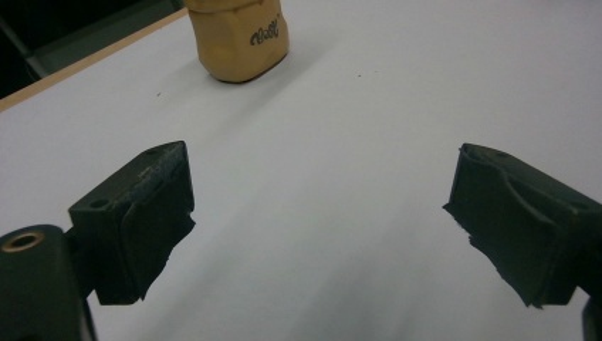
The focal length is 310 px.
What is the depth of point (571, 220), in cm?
6.1
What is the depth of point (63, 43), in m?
1.362
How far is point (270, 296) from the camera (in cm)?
13.8
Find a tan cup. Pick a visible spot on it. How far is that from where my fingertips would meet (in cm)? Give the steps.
Where the fingertips would meet: at (314, 157), depth ~ 10.8 cm
Tan cup: at (242, 39), depth ~ 24.3 cm
Forward = object depth - fingertip depth = 24.3 - 10.8 = 13.5 cm
Right of the fingertips ~ -5.1 cm
Down from the fingertips ~ -9.9 cm
Total distance = sqrt(forward**2 + right**2 + down**2) = sqrt(13.5**2 + (-5.1)**2 + (-9.9)**2) = 17.5 cm
